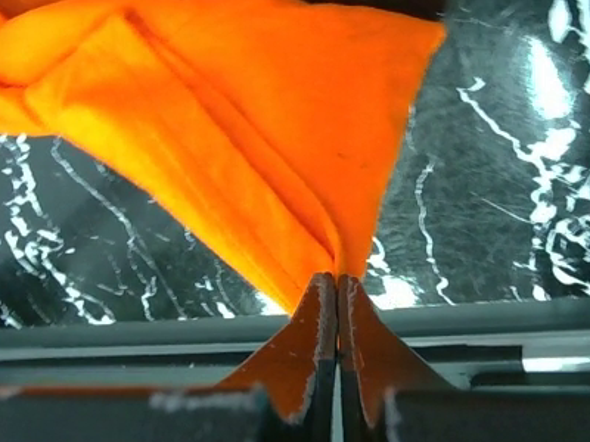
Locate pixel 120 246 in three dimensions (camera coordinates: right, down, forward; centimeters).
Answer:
(-10.7, 1.6, 36.7)

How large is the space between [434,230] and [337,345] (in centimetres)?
19.7

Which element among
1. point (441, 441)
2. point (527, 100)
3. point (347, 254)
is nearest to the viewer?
point (441, 441)

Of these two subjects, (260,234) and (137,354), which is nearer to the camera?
(260,234)

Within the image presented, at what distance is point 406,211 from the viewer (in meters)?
0.284

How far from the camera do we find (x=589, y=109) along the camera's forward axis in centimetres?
22.6

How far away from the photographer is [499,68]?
0.228m

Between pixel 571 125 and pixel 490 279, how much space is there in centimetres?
9.3

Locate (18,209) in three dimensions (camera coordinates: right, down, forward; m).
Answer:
(-0.173, -0.007, 0.377)

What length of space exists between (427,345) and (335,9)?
0.667 ft

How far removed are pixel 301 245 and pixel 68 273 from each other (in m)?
0.266

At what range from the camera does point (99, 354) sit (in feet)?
1.480

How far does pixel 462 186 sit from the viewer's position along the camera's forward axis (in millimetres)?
265

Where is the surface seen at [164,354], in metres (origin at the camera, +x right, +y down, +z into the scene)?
(-0.094, 0.097, 0.428)

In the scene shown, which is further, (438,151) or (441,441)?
(438,151)

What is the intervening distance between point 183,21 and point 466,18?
11.0 centimetres

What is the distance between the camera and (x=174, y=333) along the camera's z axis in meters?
0.404

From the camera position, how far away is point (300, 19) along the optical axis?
0.707ft

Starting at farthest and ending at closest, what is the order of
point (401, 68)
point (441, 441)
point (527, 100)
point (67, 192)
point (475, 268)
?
point (67, 192) → point (475, 268) → point (527, 100) → point (401, 68) → point (441, 441)

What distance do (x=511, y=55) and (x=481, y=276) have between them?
0.117 metres

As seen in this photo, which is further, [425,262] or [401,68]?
[425,262]

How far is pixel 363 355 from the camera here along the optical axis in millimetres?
92

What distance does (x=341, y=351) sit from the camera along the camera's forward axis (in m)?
0.097
